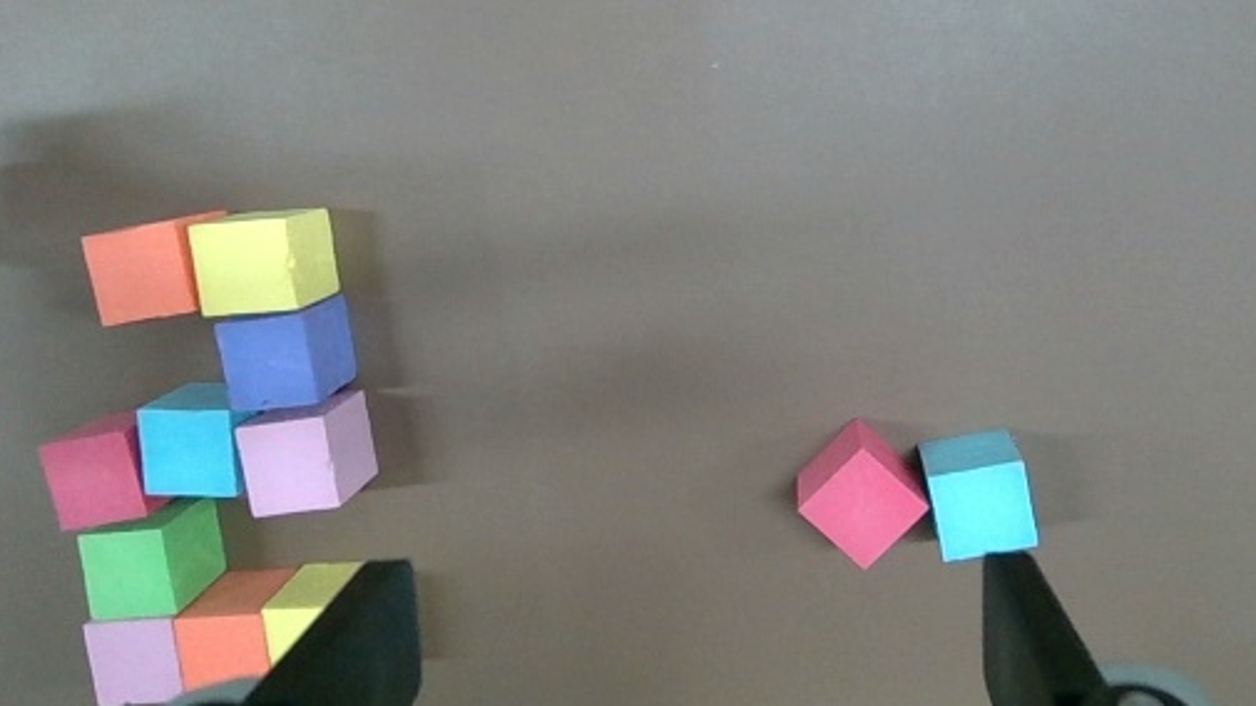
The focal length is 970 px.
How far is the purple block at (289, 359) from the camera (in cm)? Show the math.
Physical span ≈ 5.9 cm
Opposite edges: (280, 314), (299, 404)
Span in the image = √((299 − 280)² + (404 − 314)²) = 92 px
Distance = focal length × physical span ÷ span in the image = 970 × 5.9 ÷ 92 = 62.2 cm
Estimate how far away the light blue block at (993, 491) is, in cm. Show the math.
Physical span ≈ 6.1 cm
Opposite edges: (933, 504), (1028, 484)
Span in the image = √((1028 − 933)² + (504 − 484)²) = 97 px
Distance = focal length × physical span ÷ span in the image = 970 × 6.1 ÷ 97 = 61.0 cm
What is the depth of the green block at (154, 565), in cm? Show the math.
Physical span ≈ 6.4 cm
Opposite edges: (146, 519), (163, 614)
Span in the image = √((163 − 146)² + (614 − 519)²) = 97 px
Distance = focal length × physical span ÷ span in the image = 970 × 6.4 ÷ 97 = 64.0 cm
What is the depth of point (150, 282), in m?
0.592
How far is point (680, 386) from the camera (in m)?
0.657
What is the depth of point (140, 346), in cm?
66.8
